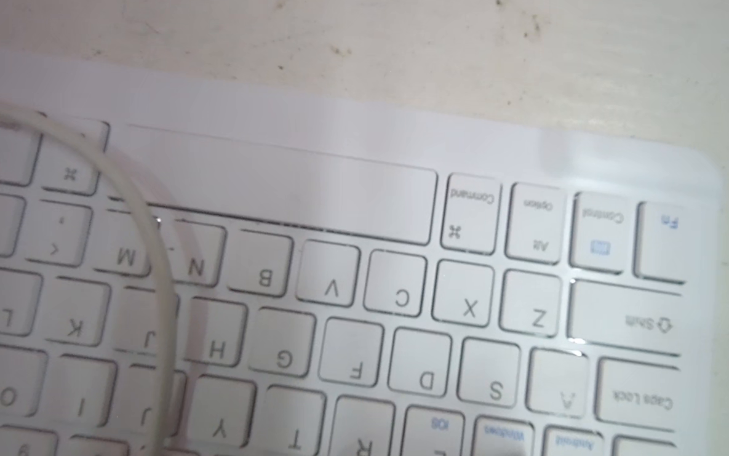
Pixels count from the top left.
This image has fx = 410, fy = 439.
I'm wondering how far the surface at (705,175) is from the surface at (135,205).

Looks like 0.147 m.

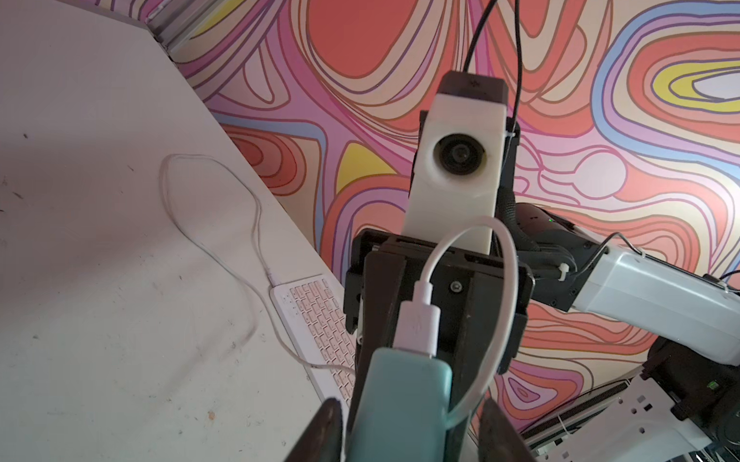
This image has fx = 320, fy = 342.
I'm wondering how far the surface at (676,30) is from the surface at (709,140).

Looks like 0.184 m.

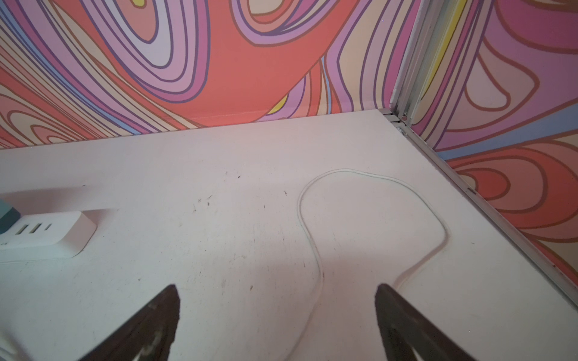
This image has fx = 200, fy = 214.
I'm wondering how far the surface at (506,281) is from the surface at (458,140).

Looks like 0.205 m.

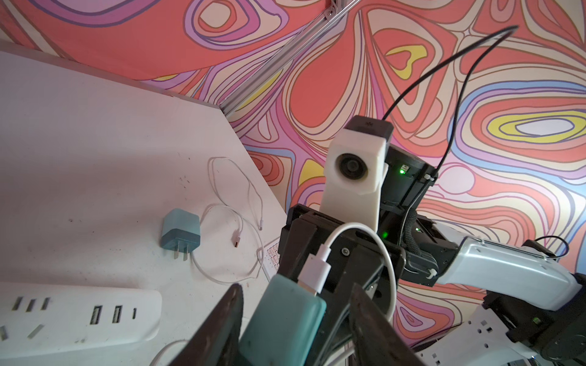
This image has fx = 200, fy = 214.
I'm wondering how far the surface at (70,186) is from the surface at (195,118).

Looks like 0.307 m.

